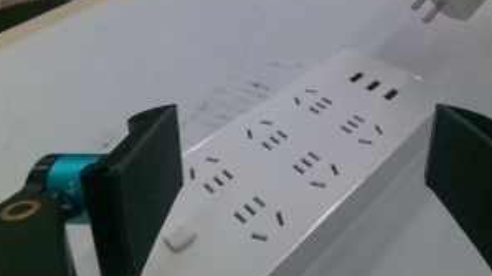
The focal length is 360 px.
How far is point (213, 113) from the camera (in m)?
0.277
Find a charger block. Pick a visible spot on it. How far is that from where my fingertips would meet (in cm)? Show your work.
Where the fingertips would meet: at (303, 147), depth ≈ 11.4 cm
Charger block: at (286, 174), depth ≈ 19.4 cm
Ahead = object depth − fingertip depth = 19.4 − 11.4 = 8.0 cm
Right of the fingertips ≈ -0.2 cm
Down from the fingertips ≈ 2.0 cm
Total distance = √(ahead² + right² + down²) = √(8.0² + (-0.2)² + 2.0²) = 8.2 cm
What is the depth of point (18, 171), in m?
0.242
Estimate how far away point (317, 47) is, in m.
0.340
